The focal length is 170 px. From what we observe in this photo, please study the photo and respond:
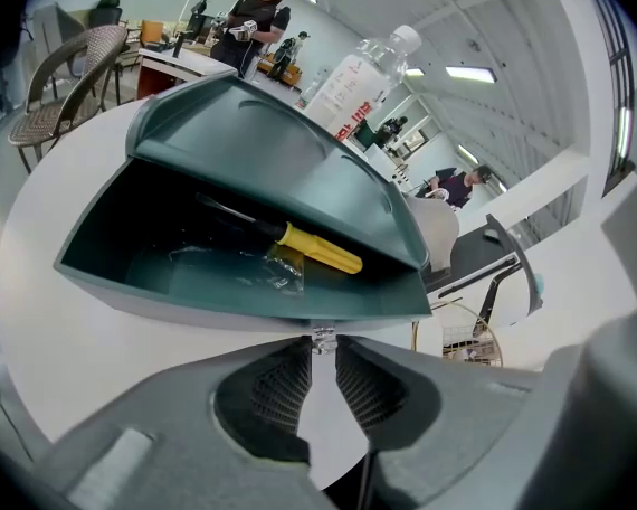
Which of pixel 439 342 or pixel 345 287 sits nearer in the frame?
pixel 345 287

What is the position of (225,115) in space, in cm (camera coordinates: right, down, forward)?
(-6.0, -8.8, 8.1)

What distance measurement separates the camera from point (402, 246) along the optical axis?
16.4 centimetres

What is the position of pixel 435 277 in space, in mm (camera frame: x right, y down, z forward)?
(620, 124, 781)

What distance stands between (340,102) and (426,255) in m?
0.190

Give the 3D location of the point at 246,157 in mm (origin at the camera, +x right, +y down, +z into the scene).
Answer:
(-39, -52, 79)

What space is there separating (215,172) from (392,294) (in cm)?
19.8

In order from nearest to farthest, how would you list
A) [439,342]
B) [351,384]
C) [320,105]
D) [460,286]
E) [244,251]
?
1. [351,384]
2. [244,251]
3. [320,105]
4. [439,342]
5. [460,286]

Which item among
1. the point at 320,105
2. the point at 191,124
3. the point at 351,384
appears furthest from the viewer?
the point at 320,105

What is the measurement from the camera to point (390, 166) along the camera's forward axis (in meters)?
3.221

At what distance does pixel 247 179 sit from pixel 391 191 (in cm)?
20.5

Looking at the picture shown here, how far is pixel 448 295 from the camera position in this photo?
90.2 cm

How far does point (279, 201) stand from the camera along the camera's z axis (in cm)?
8.1

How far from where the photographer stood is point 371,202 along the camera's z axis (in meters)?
0.159

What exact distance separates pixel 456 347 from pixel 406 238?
146.2 centimetres

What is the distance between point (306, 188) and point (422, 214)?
1.063 meters

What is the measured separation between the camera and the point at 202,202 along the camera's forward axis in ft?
0.353

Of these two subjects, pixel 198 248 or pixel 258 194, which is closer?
pixel 258 194

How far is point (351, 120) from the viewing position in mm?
156

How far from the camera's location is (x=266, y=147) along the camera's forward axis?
0.094m

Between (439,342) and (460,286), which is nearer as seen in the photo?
(439,342)

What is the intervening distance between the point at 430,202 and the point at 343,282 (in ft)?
3.379

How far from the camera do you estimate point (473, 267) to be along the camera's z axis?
0.819 m
